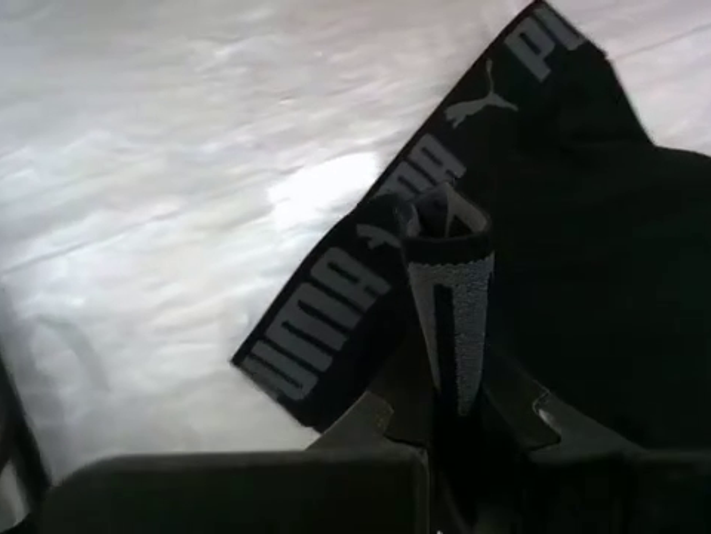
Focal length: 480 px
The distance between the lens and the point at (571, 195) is 21.6 centimeters.
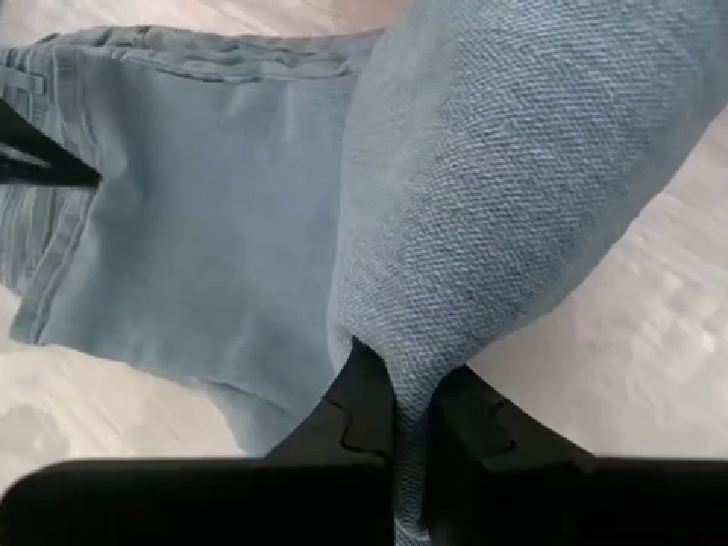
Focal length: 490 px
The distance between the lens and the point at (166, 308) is 35.2 centimeters.
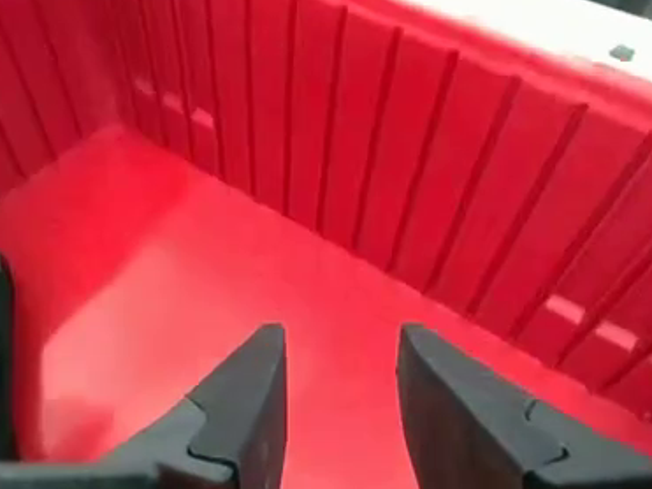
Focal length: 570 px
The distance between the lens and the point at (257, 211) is 45.7 centimeters.
